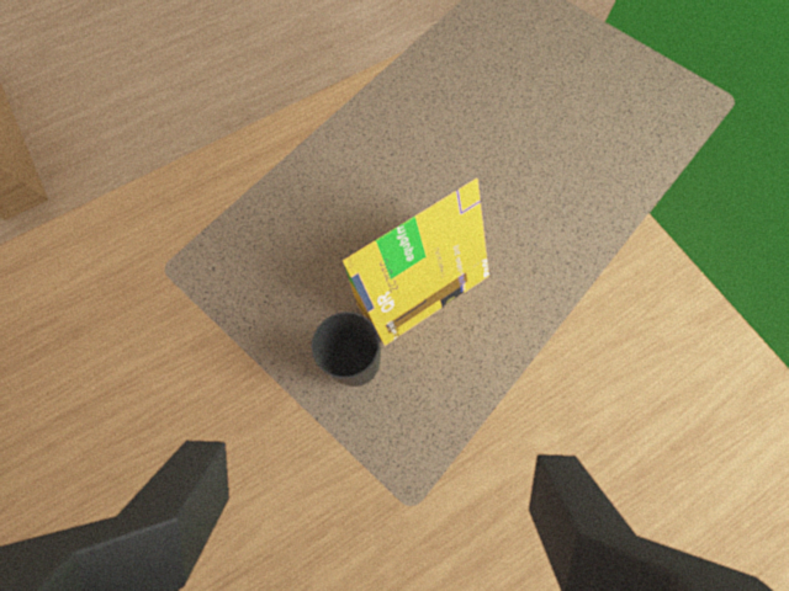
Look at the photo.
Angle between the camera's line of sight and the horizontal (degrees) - 72°
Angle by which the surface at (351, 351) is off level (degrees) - 0°
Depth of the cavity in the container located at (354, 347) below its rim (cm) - 7 centimeters
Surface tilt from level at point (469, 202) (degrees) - 66°
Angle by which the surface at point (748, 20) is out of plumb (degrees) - 0°
